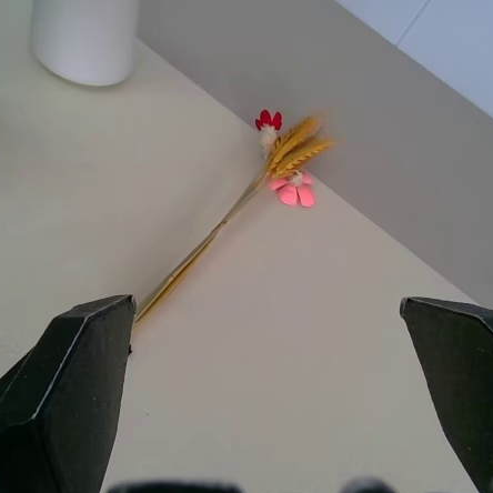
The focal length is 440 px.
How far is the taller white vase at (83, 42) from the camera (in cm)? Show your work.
Actual span: about 7.7 cm
Endpoints: (32, 42), (134, 42)
Span in the image = 134 - 32 = 102 px
Depth = focal length * actual span / span in the image = 440 * 7.7 / 102 = 33.2 cm
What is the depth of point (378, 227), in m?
0.436
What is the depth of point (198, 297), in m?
0.298
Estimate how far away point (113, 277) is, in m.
0.281
